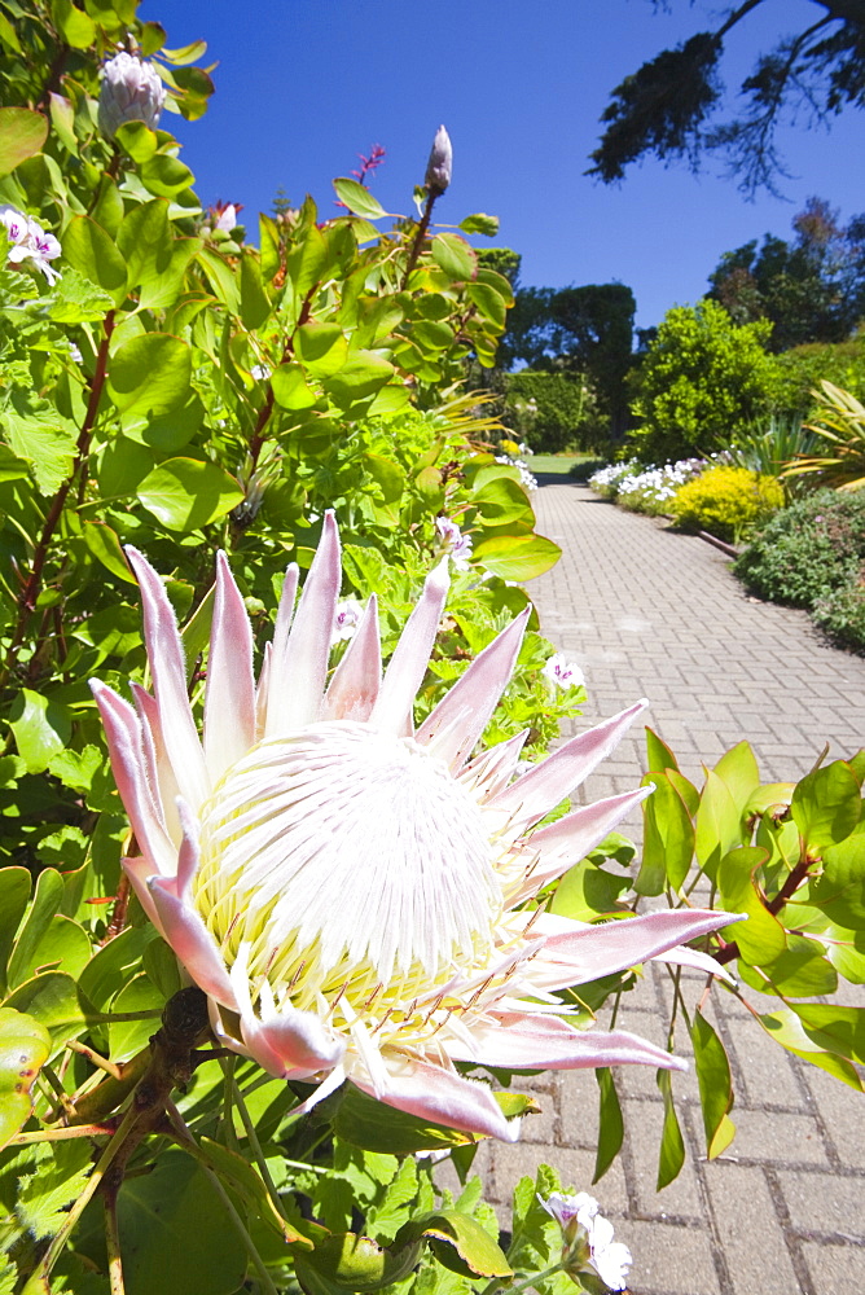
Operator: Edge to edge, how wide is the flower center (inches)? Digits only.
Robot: 3.6
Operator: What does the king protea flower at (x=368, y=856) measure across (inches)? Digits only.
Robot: 7.8
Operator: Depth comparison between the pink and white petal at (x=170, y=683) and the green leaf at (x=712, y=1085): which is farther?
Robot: green leaf
